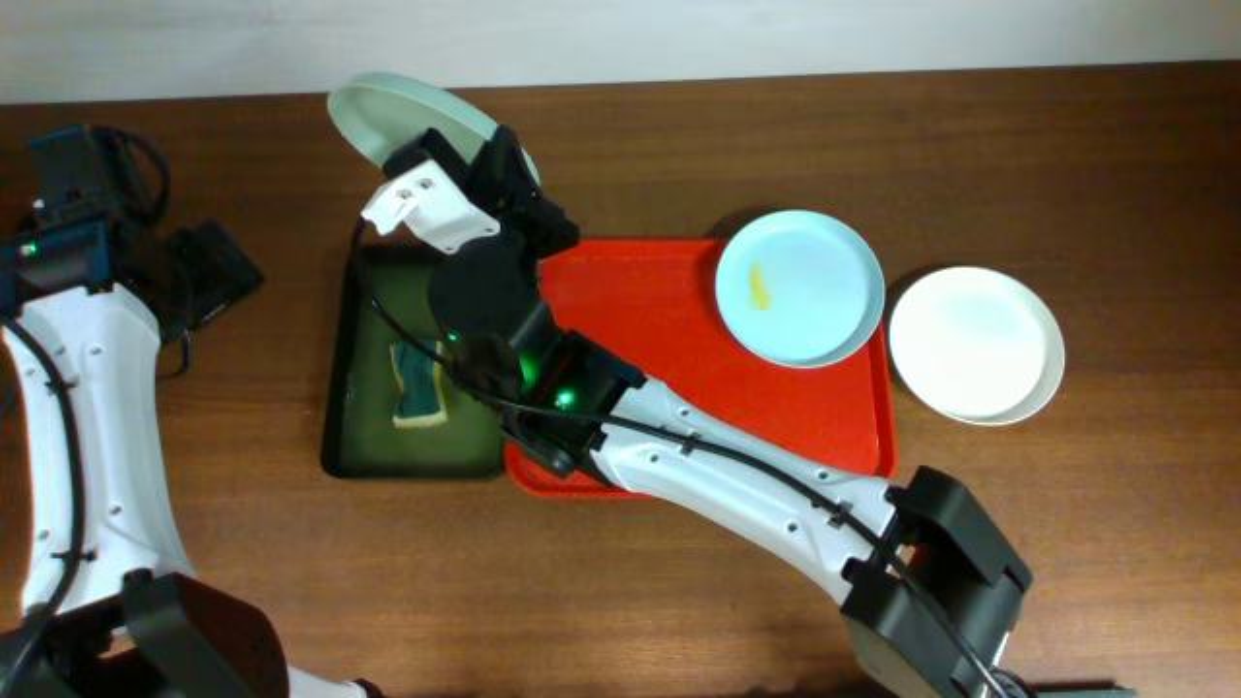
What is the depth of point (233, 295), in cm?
69.0
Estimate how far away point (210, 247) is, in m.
0.713
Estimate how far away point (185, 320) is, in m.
0.667
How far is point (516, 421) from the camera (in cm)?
56.7
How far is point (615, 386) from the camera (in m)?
0.556
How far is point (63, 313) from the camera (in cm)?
47.8
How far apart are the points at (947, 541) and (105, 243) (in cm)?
50.3
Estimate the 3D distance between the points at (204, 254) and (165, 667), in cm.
36.8
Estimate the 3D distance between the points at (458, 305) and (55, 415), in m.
0.212
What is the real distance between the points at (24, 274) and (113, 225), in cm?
5.2
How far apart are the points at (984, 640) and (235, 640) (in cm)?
38.9
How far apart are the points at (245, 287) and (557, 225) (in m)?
0.282
